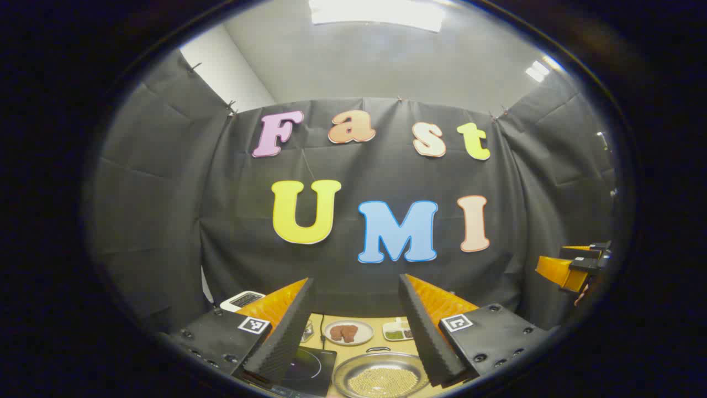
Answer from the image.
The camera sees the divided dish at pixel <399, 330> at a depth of 56.0 cm.
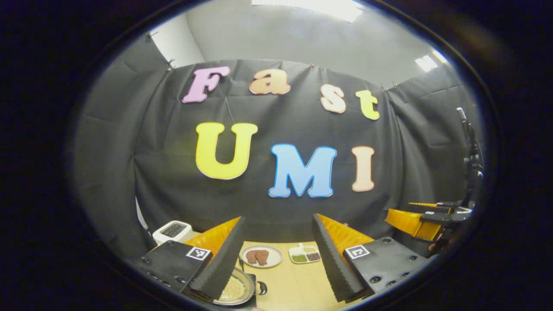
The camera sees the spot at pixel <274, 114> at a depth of 76.4 cm.
